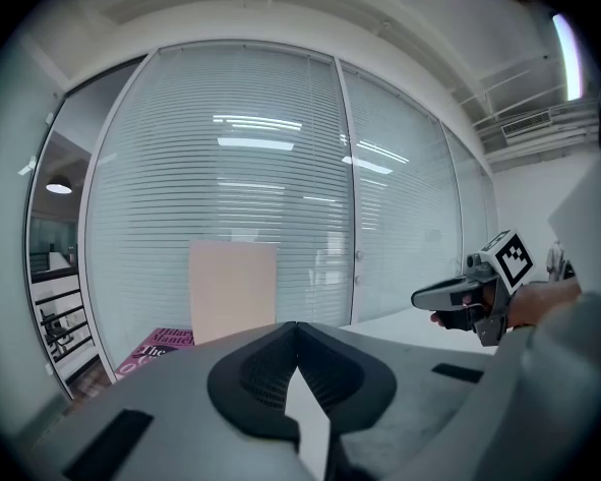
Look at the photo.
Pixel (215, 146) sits 45.9 centimeters from the camera.
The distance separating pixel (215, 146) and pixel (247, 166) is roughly 14.3 centimeters.
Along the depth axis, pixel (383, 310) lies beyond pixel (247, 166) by 14.6 centimeters.
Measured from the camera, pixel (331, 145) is 59.6 centimeters away.
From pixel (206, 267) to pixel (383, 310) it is 75.3 centimeters.
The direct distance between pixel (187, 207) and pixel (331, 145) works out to 60.3 centimeters.
